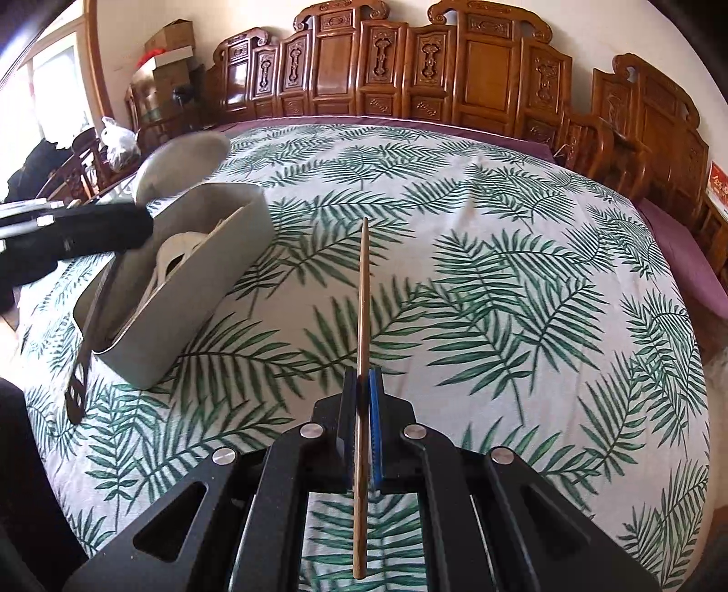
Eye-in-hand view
(1) Out of the surface at (497,302) and the surface at (361,437), which is closer in?
(A) the surface at (361,437)
(B) the surface at (497,302)
Solution: A
(2) Out of the surface at (350,345) and the surface at (336,99), which is closer in?
(A) the surface at (350,345)
(B) the surface at (336,99)
Solution: A
(3) Out of the surface at (576,456) and the surface at (544,133), which is closer in?
(A) the surface at (576,456)
(B) the surface at (544,133)
Solution: A
